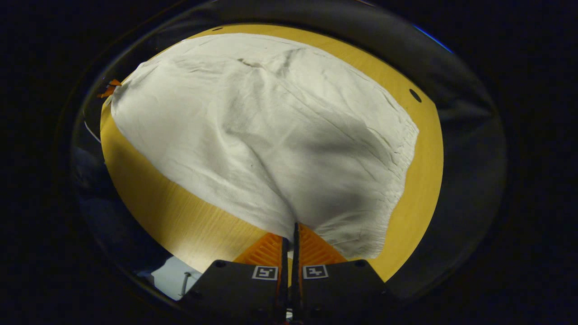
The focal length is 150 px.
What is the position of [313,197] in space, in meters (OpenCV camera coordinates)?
(0.028, 0.039, 0.159)

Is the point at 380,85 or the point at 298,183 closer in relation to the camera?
the point at 298,183

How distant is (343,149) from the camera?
17.3 cm

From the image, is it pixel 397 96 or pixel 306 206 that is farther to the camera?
pixel 397 96

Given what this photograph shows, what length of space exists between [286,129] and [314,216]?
0.390 ft

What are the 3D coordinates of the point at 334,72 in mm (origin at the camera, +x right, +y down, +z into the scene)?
(78, -181, 189)

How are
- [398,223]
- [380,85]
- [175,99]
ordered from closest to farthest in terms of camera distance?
[175,99] → [398,223] → [380,85]

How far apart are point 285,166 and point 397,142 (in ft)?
0.65

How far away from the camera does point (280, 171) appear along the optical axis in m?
0.16

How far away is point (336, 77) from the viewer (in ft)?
0.61

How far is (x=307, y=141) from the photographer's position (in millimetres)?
168

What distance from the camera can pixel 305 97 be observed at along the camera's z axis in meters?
0.17

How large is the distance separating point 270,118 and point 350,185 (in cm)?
13.5

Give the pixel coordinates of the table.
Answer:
(180,216)

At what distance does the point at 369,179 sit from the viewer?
0.569ft

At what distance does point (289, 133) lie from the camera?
16.6 cm

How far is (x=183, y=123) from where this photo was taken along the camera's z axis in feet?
0.48

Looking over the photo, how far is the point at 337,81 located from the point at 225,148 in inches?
8.04
